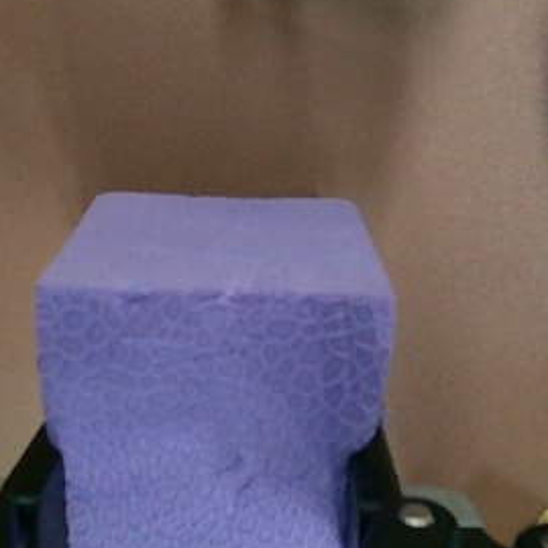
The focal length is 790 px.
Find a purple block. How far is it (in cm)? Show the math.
Location: (214, 333)
Opposite edges: (47, 413), (381, 413)
Span in pixels = 381 − 47 = 334 px
Physical span ≈ 5.5 cm
Distance = focal length × physical span ÷ span in pixels = 790 × 5.5 ÷ 334 = 13.0 cm
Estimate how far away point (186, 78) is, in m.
0.213
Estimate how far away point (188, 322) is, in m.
0.125
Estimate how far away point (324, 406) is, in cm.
12.9
